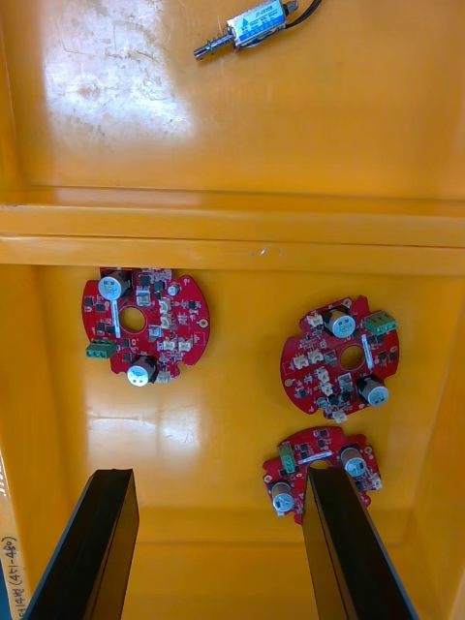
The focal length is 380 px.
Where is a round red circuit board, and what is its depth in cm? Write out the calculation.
Position in the image: (174, 322)
Opposite edges: (84, 325), (209, 325)
Size in the image = 209 - 84 = 125 px
Real size ≈ 8.9 cm
Distance = focal length × real size / size in the image = 380 × 8.9 / 125 = 27.1 cm
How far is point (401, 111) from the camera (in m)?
0.23
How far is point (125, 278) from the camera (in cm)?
24.7
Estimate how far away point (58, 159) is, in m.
0.24
